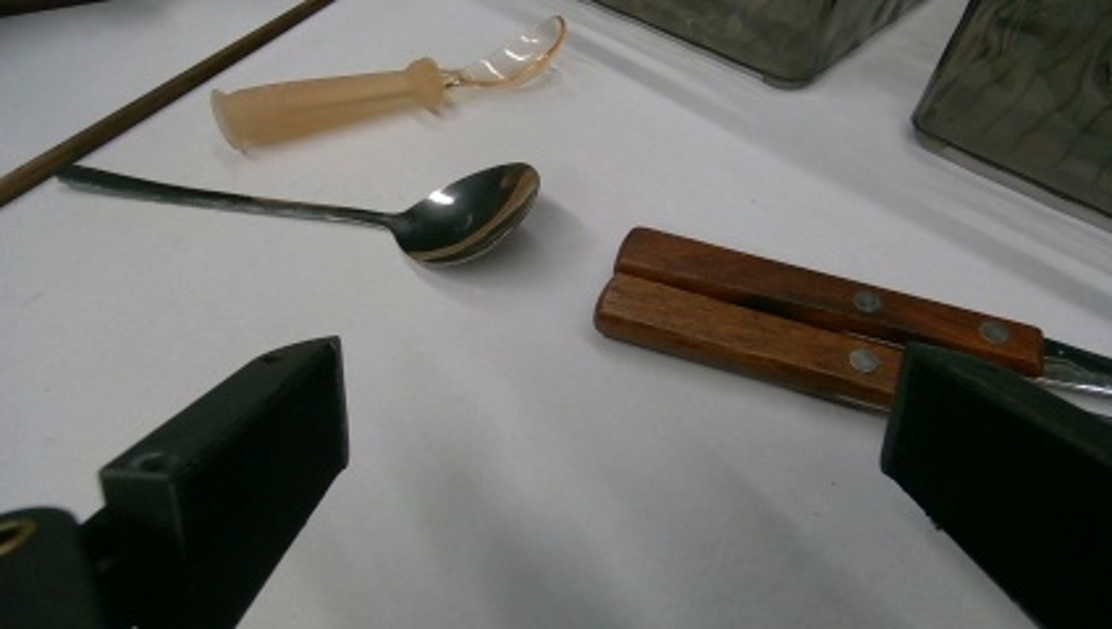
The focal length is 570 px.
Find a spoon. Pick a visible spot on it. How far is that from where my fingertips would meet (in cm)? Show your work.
Where the fingertips would meet: pixel (600, 347), depth ≈ 11.2 cm
Spoon: pixel (276, 111), depth ≈ 19.8 cm
Forward = object depth − fingertip depth = 19.8 − 11.2 = 8.6 cm
Right of the fingertips ≈ -10.6 cm
Down from the fingertips ≈ -7.8 cm
Total distance = √(forward² + right² + down²) = √(8.6² + (-10.6)² + (-7.8)²) = 15.7 cm
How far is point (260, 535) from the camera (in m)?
0.065
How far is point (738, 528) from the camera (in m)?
0.115
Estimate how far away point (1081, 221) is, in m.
0.154
